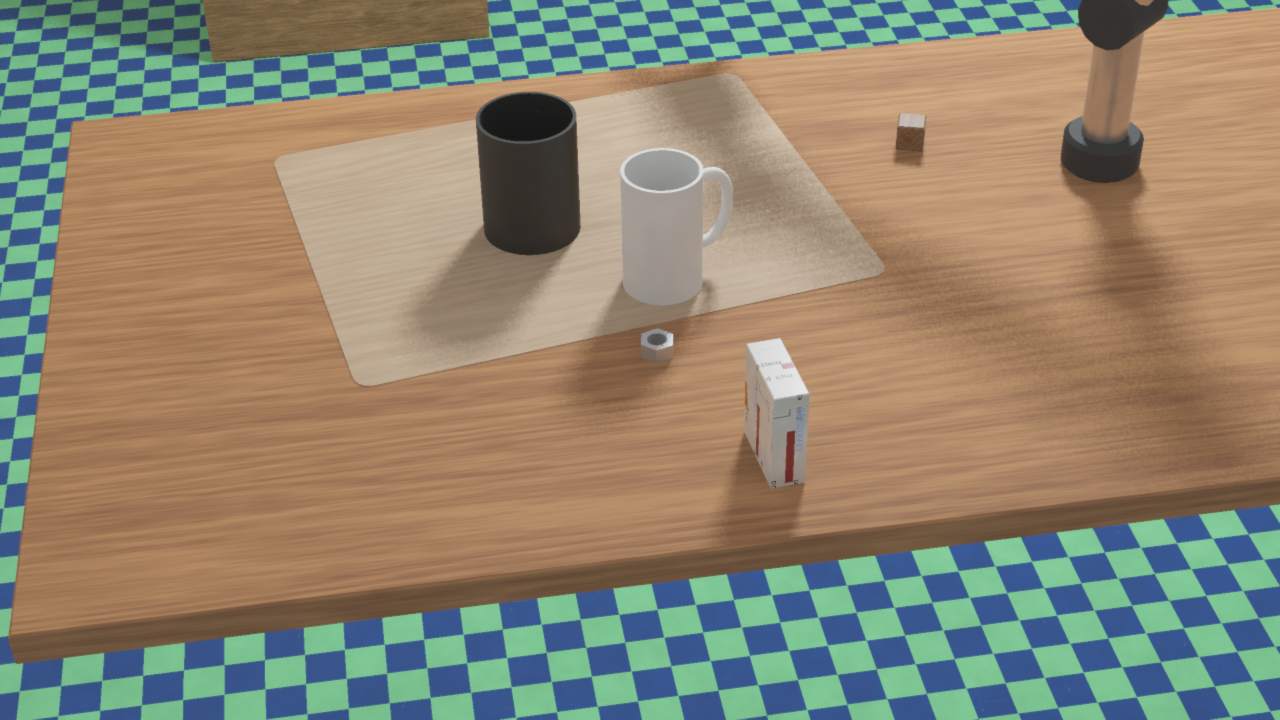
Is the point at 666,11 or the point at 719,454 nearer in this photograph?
the point at 719,454

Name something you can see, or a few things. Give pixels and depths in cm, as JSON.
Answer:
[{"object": "nut", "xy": [657, 345], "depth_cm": 158.5}]

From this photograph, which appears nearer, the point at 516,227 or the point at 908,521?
the point at 908,521

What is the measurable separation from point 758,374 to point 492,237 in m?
0.368

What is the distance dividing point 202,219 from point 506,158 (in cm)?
30.5

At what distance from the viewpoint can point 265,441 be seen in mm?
1518

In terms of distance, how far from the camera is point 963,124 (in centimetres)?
187.4

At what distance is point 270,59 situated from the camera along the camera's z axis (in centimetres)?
389.6

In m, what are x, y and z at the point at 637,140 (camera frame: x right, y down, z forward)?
(-0.002, -0.208, 1.858)

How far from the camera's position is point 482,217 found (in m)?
1.758

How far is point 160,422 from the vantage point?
153.8 cm

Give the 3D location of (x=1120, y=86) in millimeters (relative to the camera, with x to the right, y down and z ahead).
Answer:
(427, -243, 1742)

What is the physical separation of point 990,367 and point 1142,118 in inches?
16.99

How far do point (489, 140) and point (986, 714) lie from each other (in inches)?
48.05

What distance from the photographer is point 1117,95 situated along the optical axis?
1747 millimetres

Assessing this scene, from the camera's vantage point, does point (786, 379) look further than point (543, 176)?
No

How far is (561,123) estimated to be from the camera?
1.711 metres

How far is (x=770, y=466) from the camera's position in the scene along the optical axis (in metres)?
1.456
